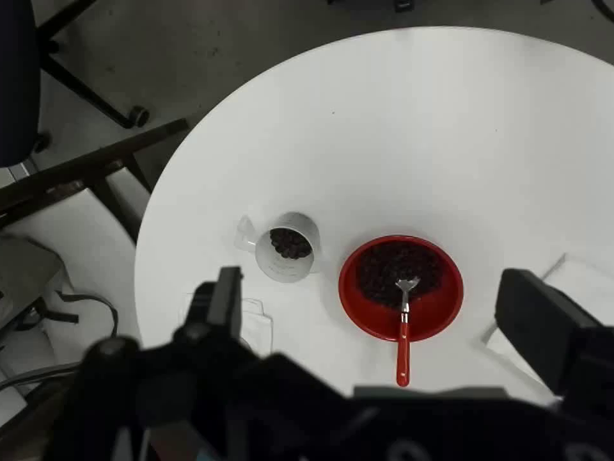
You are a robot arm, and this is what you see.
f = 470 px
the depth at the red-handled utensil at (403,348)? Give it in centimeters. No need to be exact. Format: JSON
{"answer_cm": 66}

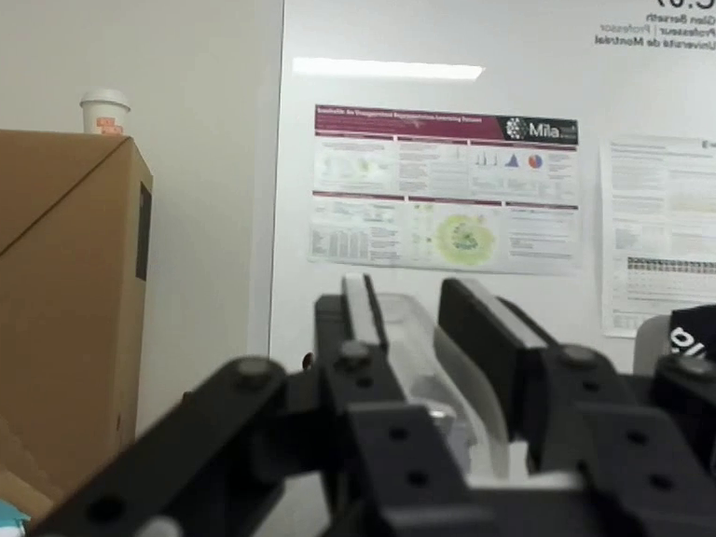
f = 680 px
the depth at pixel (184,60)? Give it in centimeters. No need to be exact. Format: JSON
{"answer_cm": 122}

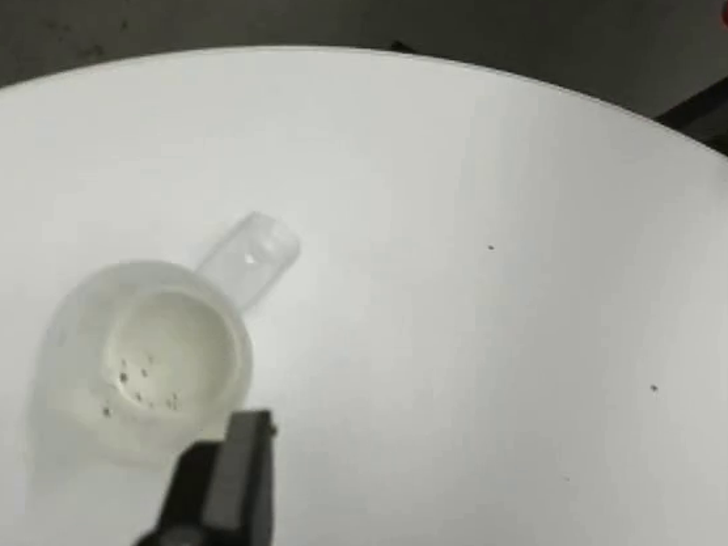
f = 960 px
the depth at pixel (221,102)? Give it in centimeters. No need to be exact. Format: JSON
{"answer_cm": 47}

